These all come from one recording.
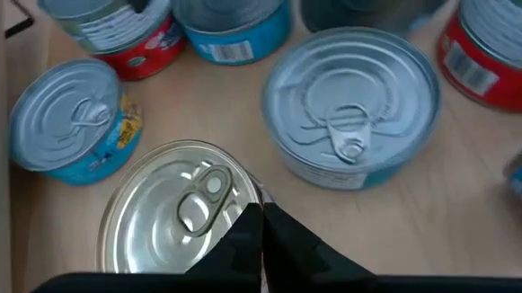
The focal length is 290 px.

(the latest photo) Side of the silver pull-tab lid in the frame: right.
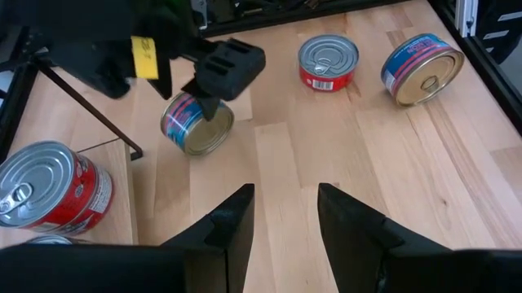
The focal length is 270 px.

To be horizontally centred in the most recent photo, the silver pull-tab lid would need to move right.
